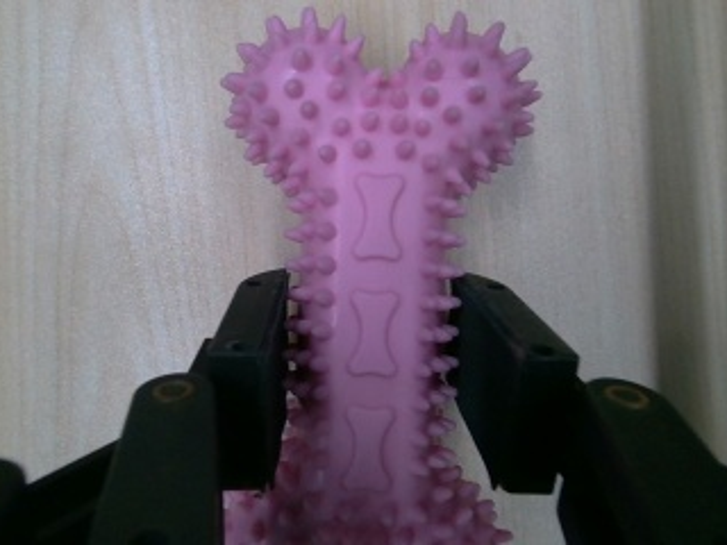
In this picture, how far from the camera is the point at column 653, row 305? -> About 11.9 cm
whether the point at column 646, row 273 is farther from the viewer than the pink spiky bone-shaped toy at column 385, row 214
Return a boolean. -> True
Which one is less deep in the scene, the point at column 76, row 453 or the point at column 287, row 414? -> The point at column 287, row 414
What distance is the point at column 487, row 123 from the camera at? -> About 7.7 cm
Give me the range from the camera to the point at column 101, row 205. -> About 11.3 cm
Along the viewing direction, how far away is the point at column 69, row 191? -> About 11.2 cm
